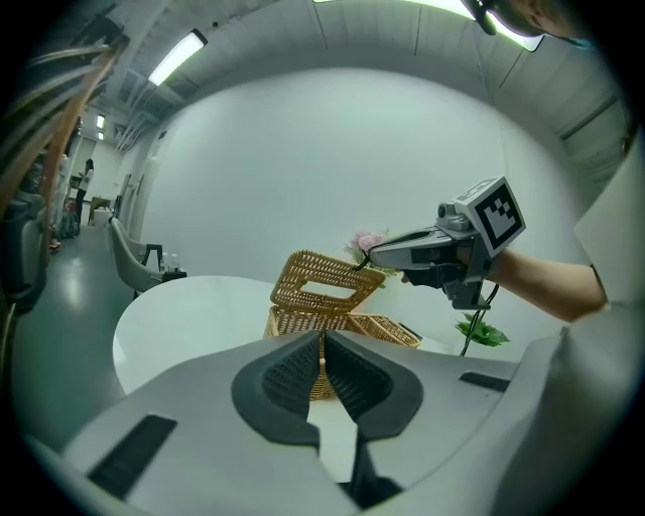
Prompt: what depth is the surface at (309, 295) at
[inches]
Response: 10.3 in

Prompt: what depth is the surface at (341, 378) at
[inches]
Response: 3.3 in

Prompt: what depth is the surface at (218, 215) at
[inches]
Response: 32.8 in

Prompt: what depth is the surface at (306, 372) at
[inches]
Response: 3.3 in

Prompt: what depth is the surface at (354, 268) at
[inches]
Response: 8.9 in

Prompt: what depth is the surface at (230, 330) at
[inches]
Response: 10.6 in

